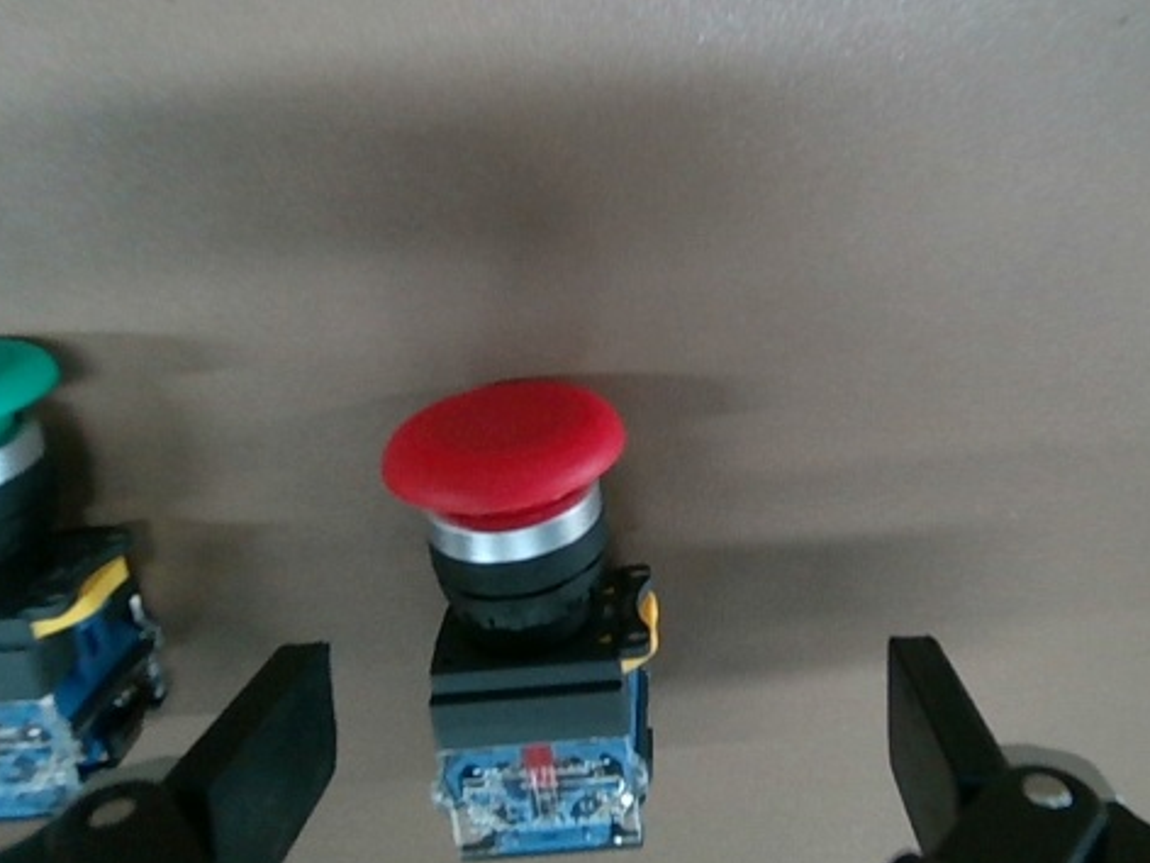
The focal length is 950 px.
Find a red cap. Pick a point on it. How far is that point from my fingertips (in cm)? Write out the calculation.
Where the fingertips would meet: pixel (611, 657), depth ≈ 16.4 cm
Red cap: pixel (498, 457), depth ≈ 14.8 cm
Forward = object depth − fingertip depth = 14.8 − 16.4 = -1.6 cm
Right of the fingertips ≈ -1.7 cm
Down from the fingertips ≈ -3.7 cm
Straight-line distance = √(forward² + right² + down²) = √((-1.6)² + (-1.7)² + (-3.7)²) = 4.4 cm
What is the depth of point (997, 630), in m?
0.186
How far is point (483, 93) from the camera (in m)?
0.157
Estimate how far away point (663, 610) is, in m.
0.185
